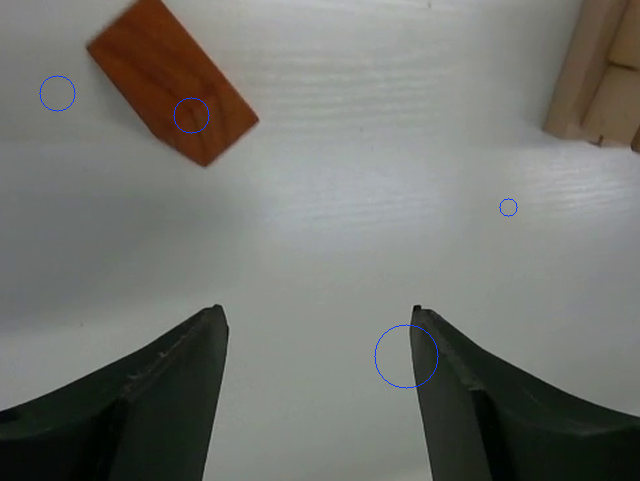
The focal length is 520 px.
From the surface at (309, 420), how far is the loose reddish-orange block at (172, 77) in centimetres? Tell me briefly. 20.5 cm
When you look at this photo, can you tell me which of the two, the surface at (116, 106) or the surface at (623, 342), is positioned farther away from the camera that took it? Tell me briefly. The surface at (623, 342) is more distant.
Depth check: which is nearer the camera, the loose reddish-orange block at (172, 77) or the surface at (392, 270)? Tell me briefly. The loose reddish-orange block at (172, 77).
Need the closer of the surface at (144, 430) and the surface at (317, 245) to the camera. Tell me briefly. the surface at (144, 430)
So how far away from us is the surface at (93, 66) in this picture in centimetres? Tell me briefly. Its depth is about 17.7 cm.
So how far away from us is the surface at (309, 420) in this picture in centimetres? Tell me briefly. Looks like 29.5 cm.
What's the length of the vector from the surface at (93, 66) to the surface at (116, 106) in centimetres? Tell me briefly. Approximately 1.5 cm.
